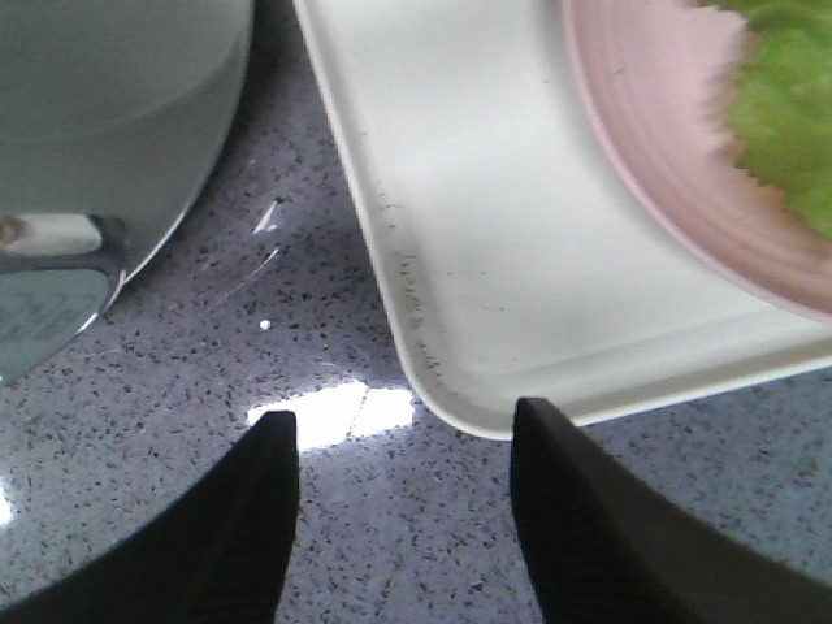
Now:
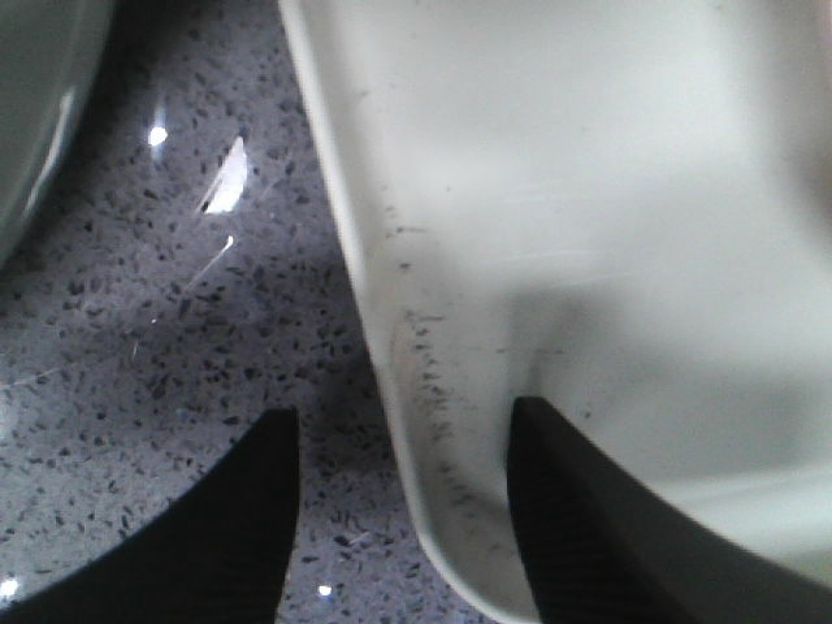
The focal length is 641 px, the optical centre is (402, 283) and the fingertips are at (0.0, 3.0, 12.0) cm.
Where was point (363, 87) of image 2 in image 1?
[364, 130]
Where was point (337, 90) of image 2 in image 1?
[350, 128]
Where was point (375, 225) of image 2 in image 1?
[375, 201]
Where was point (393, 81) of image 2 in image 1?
[381, 125]
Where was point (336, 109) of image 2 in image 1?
[350, 139]
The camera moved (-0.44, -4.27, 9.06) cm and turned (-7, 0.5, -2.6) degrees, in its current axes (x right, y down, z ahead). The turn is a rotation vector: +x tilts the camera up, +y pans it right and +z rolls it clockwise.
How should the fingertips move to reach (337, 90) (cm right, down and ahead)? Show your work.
Same point in image 1: (350, 128)
Lens distortion: small
Corrected for the turn = (350, 128) rotated by (7, -0.5, 2.6) degrees = (351, 40)
Parallax in y = 40 − 90 = -50 px
Pixels from centre = 40 − 283 = -243 px
Depth = (focal length × move down − pixels from centre × move ahead) ÷ parallax = (641 × (-4.27) − (-243) × 9.06) ÷ (-50) = (-2737.07 − (-2201.58)) ÷ (-50) = -535.49 ÷ (-50) = 10.7 cm
Right of the camera = (x − centre x) × depth ÷ focal length = (337 − 402) × 10.7 ÷ 641 = -1.1 cm
Down from the camera = (y − centre y) × depth ÷ focal length = (90 − 283) × 10.7 ÷ 641 = -3.2 cm
From the fingertips = (right, down, depth) − fingertips = (-1.1, -3.2, 10.7) − (0.0, 3.0, 12.0) = (-1.1, -6.2, -1.3) cm
Would closing now pinch that exact spot? no
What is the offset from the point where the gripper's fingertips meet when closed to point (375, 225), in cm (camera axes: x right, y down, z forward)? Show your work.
Same point in image 1: (375, 201)
Lens distortion: small
Corrected for the turn = (375, 201) rotated by (7, -0.5, 2.6) degrees = (374, 118)
Parallax in y = 118 − 225 = -107 px
Pixels from centre = 118 − 283 = -165 px
Depth = (focal length × move down − pixels from centre × move ahead) ÷ parallax = (641 × (-4.27) − (-165) × 9.06) ÷ (-107) = (-2737.07 − (-1494.9)) ÷ (-107) = -1242.17 ÷ (-107) = 11.6 cm
Right of the camera = (x − centre x) × depth ÷ focal length = (375 − 402) × 11.6 ÷ 641 = -0.5 cm
Down from the camera = (y − centre y) × depth ÷ focal length = (225 − 283) × 11.6 ÷ 641 = -1.0 cm
From the fingertips = (right, down, depth) − fingertips = (-0.5, -1.0, 11.6) − (0.0, 3.0, 12.0) = (-0.5, -4.0, -0.4) cm
Would closing now pinch that exact spot? no
